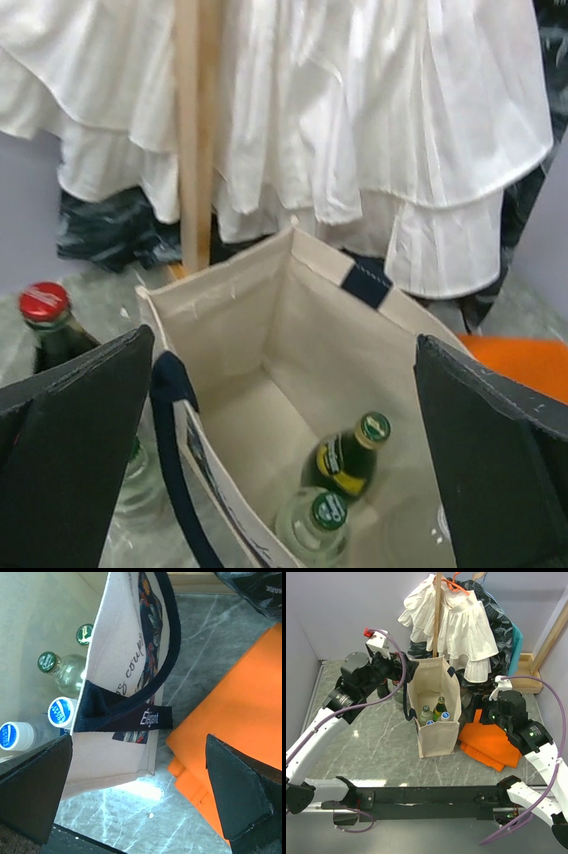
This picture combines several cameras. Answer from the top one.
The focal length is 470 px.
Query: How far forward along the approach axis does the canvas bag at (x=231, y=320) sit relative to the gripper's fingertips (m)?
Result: 0.167 meters
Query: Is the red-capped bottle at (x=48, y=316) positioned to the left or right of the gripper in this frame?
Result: left
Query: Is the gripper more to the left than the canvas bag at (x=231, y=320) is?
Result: no
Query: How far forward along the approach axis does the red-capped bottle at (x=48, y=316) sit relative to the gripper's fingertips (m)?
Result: 0.080 meters
